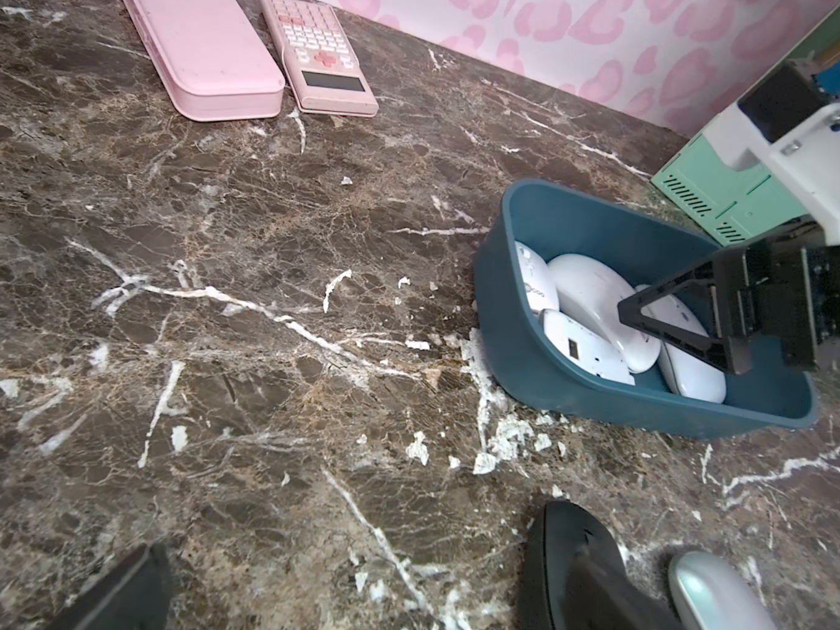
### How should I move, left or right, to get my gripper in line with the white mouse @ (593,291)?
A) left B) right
B

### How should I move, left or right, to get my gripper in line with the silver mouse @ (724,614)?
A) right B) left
A

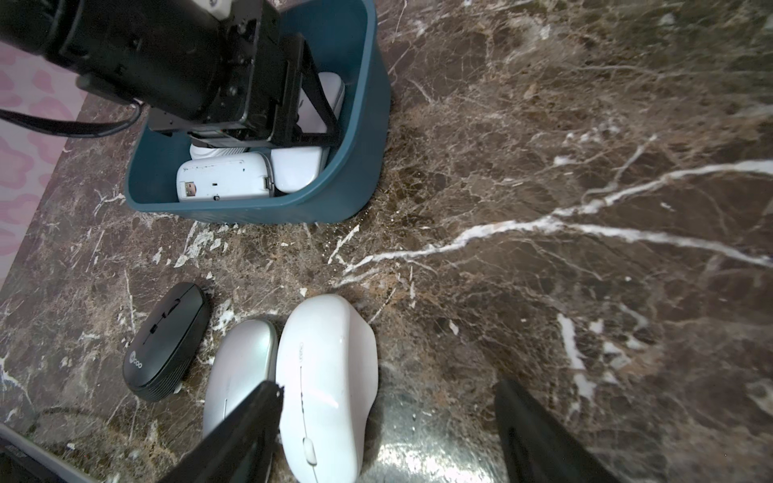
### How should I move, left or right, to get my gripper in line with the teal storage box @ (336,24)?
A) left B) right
A

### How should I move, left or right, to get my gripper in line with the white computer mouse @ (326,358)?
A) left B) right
A

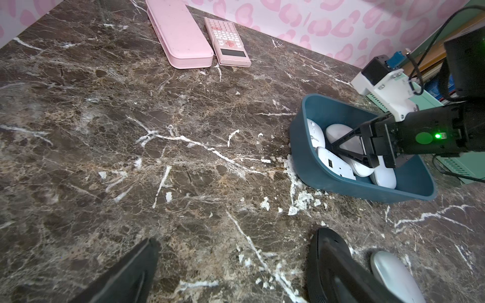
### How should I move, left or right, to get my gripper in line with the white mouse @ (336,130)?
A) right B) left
A

